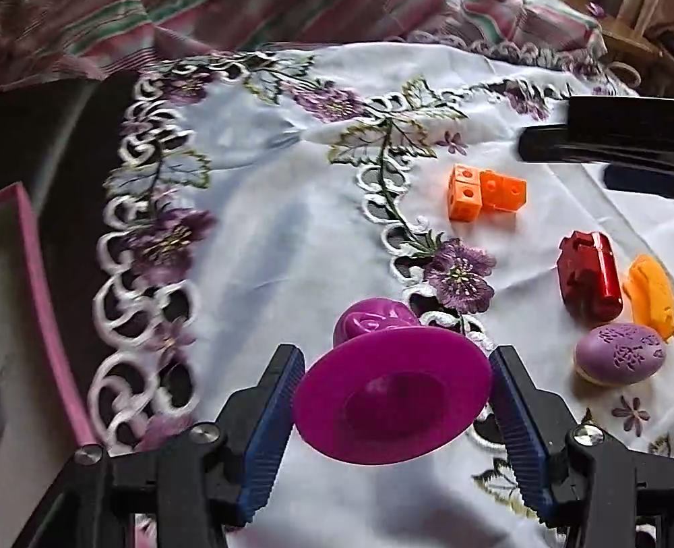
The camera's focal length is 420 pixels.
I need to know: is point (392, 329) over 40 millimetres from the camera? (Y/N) Y
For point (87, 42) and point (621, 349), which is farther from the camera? point (87, 42)
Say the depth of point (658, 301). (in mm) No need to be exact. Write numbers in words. two hundred thirty millimetres
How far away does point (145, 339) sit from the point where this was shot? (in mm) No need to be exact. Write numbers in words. one hundred ninety-eight millimetres
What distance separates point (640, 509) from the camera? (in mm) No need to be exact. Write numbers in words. fifty-three millimetres
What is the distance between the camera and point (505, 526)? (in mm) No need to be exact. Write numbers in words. one hundred forty-nine millimetres
